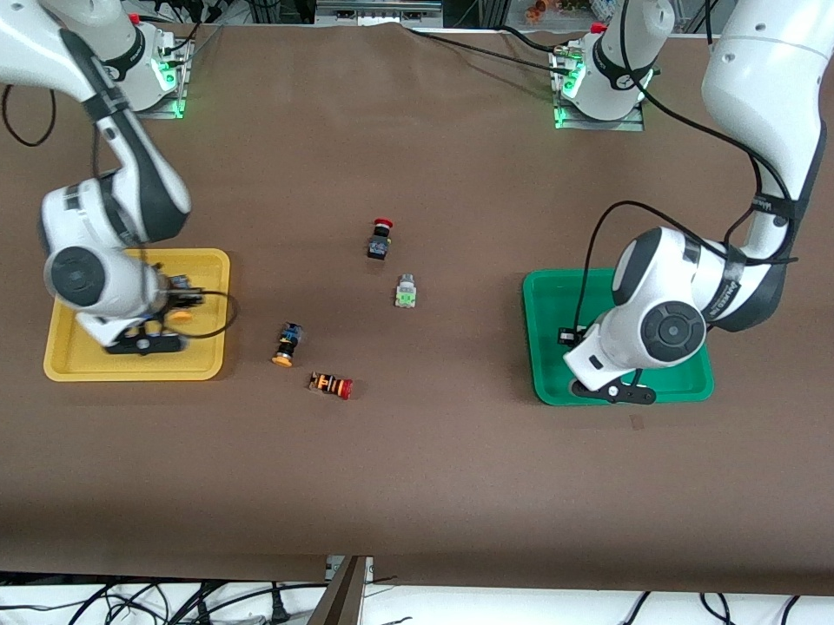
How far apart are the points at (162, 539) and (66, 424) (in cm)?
27.9
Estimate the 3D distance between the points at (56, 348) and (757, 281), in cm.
111.8
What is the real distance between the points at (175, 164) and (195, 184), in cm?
7.0
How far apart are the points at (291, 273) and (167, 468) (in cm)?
43.2
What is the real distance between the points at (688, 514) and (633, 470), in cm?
11.2
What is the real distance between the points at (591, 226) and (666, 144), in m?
0.27
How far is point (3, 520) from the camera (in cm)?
98.7
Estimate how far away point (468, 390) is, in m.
1.06
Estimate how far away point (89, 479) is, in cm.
100.8
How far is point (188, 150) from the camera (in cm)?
122.7
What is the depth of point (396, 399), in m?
1.05
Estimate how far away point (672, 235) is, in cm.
67.5
